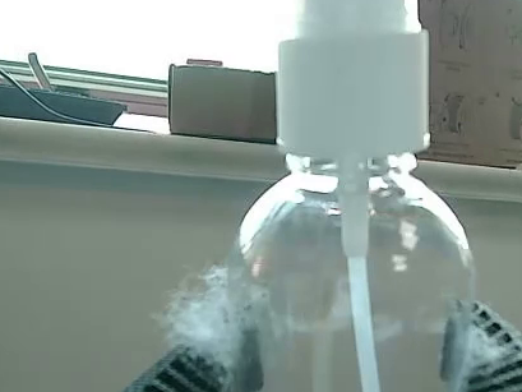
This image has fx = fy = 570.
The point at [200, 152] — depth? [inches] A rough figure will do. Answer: 17 inches.
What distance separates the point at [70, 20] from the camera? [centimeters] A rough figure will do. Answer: 79 centimeters.
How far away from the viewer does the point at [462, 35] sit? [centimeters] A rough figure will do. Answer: 55 centimeters.
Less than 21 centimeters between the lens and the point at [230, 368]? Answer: Yep.
